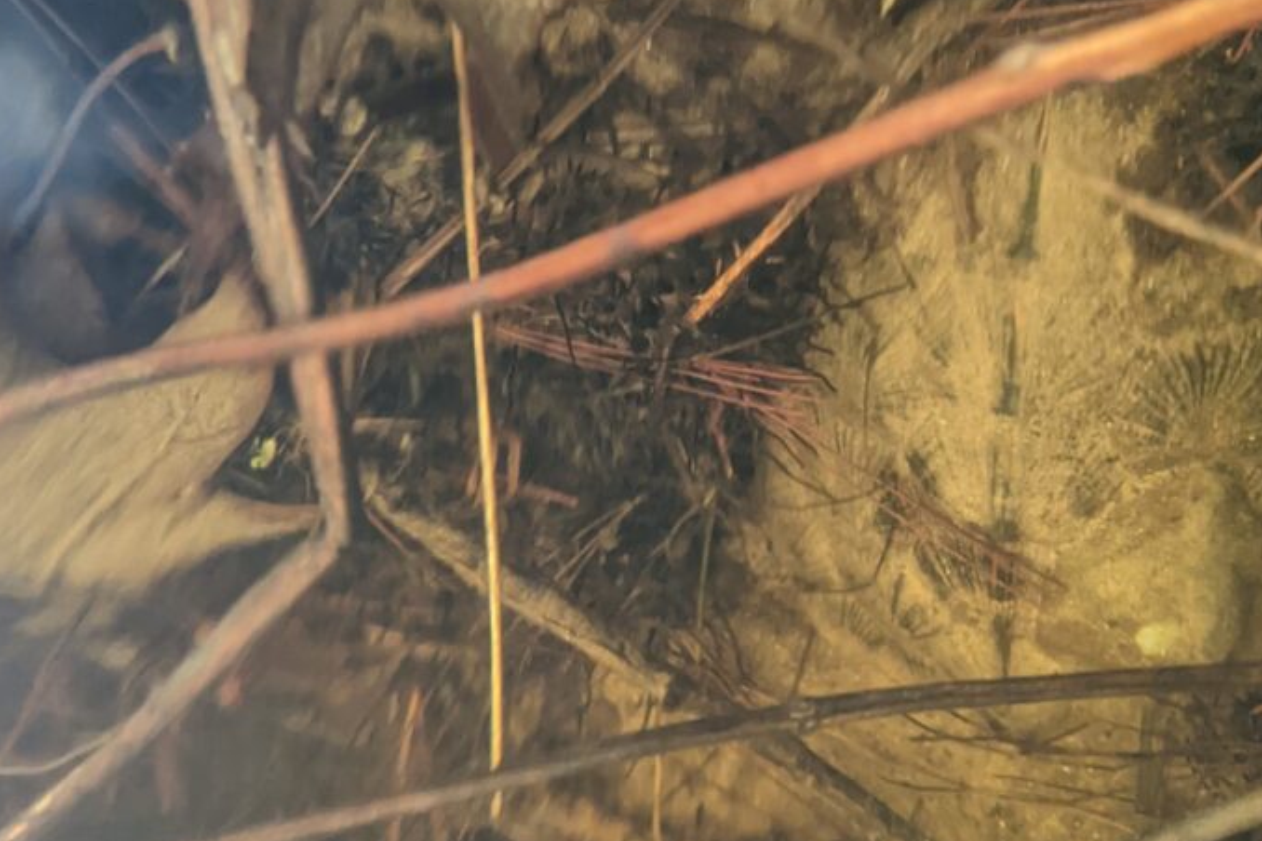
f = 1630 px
Along whichever side is longest, how long is the brown pine needle at 483,404, in cm? No need to be exact. Say it as you would aloud. Answer: nine centimetres
